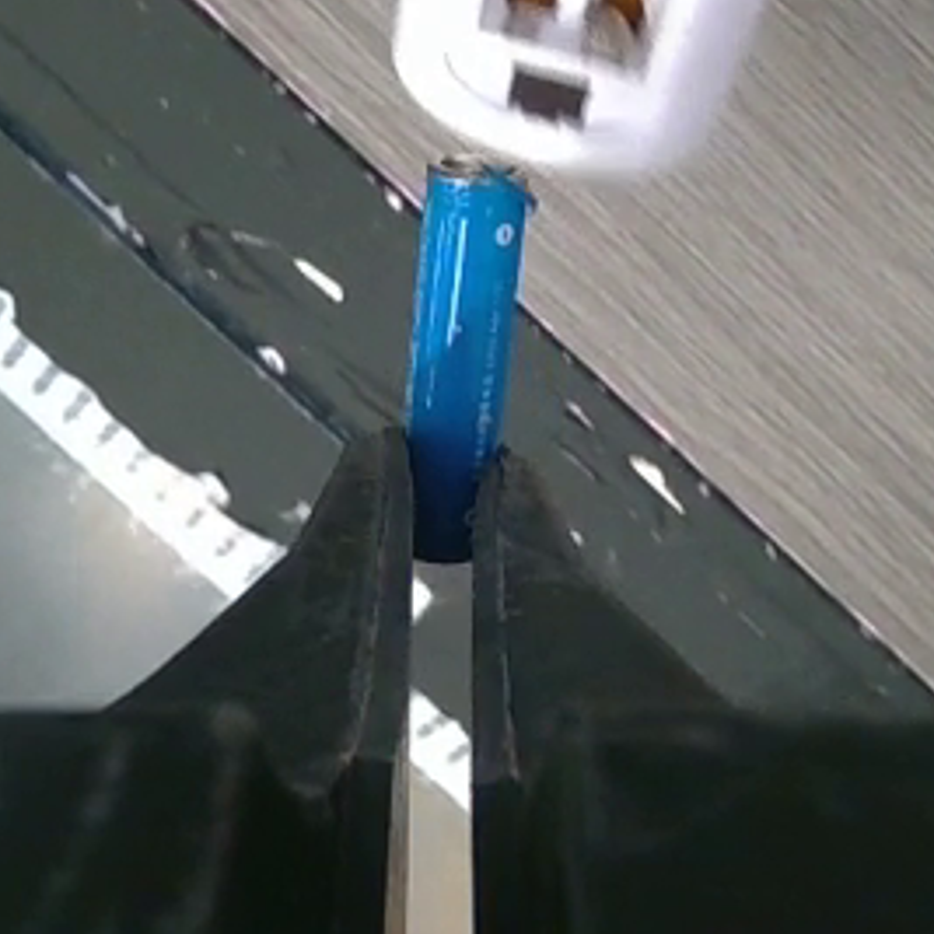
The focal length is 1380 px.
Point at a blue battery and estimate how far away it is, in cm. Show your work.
Position in the image: (480, 201)
Edges: (411, 355), (509, 366)
Span in the image = √((509 - 411)² + (366 - 355)²) = 99 px
Physical span ≈ 1.0 cm
Distance from the camera = focal length × physical span / span in the image = 1380 × 1.0 / 99 = 13.9 cm
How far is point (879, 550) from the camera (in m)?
0.319
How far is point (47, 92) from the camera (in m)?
0.332
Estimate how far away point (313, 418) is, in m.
0.347
